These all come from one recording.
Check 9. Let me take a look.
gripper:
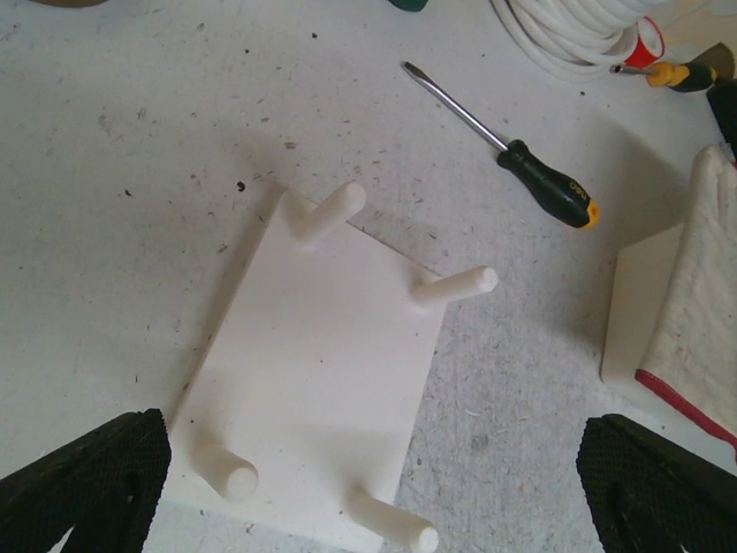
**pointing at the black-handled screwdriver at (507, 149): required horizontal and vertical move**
Right 0.098 meters and up 0.014 meters.

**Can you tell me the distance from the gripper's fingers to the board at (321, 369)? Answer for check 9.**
0.148 meters.

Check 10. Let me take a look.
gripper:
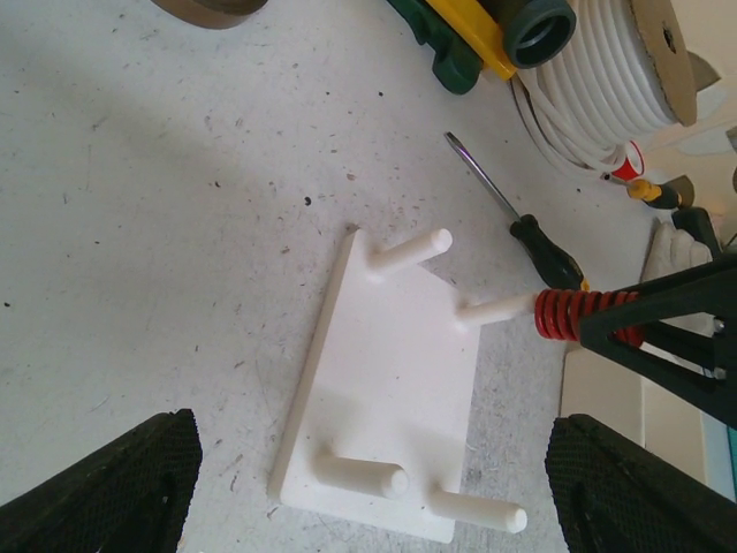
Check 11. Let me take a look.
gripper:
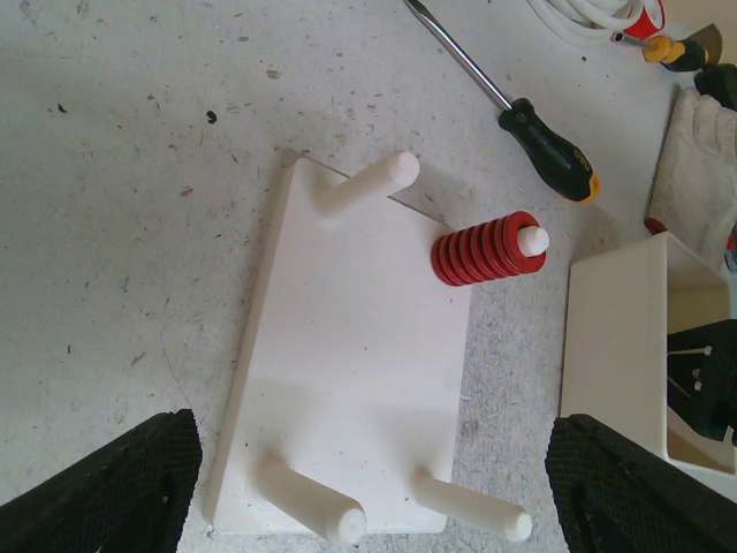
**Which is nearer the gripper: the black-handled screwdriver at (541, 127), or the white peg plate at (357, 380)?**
The white peg plate.

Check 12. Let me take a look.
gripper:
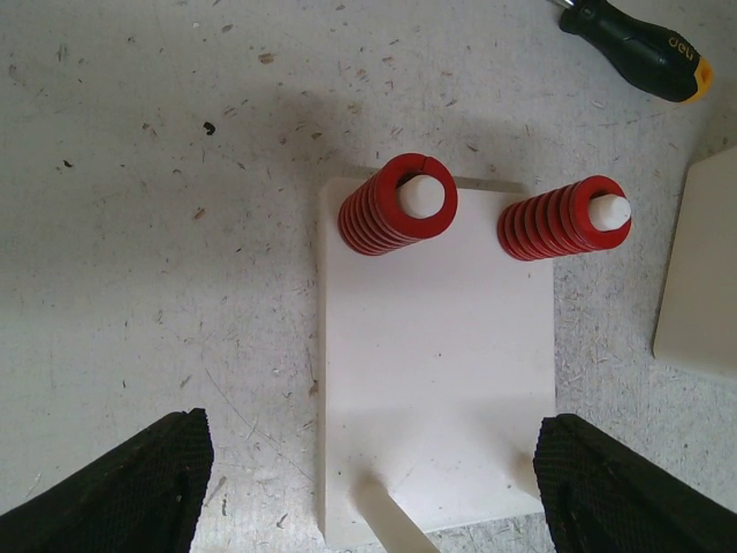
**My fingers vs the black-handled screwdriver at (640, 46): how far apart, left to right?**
Right 0.145 meters.

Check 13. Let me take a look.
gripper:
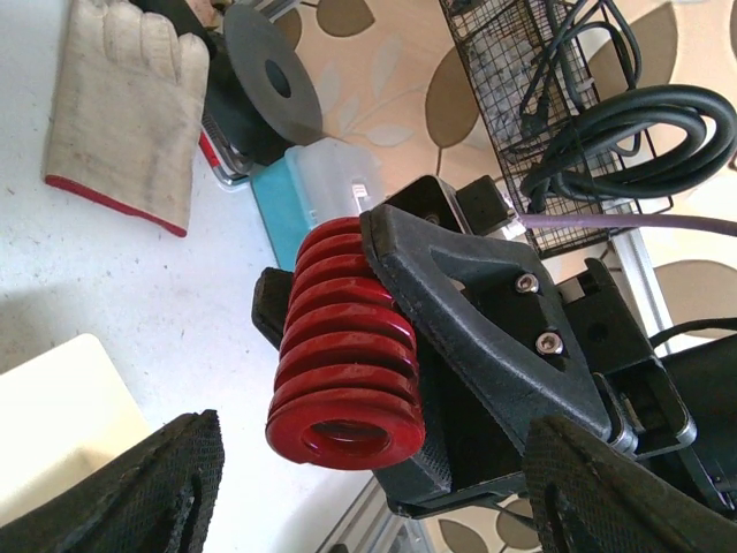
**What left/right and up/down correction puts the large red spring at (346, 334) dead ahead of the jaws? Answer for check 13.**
Left 0.007 meters and up 0.023 meters.

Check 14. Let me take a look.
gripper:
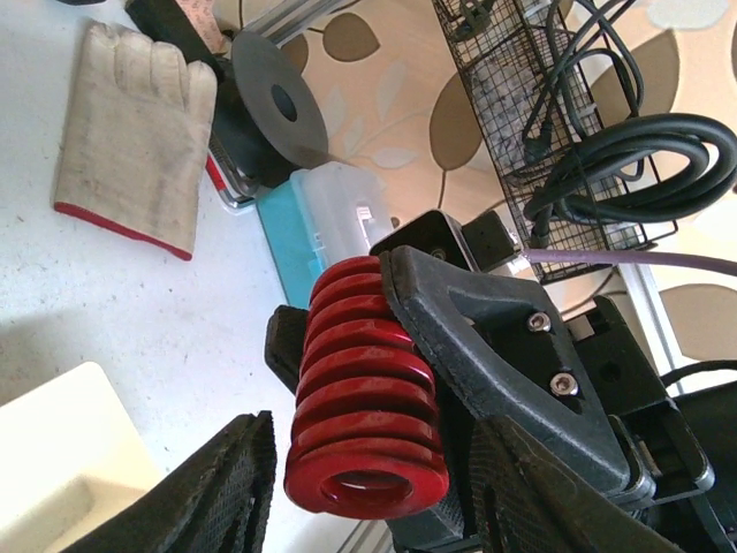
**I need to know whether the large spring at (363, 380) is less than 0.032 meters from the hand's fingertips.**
Yes.

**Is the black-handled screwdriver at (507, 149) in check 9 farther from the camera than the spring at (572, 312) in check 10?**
Yes.

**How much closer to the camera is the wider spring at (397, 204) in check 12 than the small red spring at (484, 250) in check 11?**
0.068 meters.

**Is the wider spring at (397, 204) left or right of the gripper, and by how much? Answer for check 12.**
Right 0.006 meters.

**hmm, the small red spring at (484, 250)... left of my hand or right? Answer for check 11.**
Right.

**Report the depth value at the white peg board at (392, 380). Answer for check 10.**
0.265 meters.

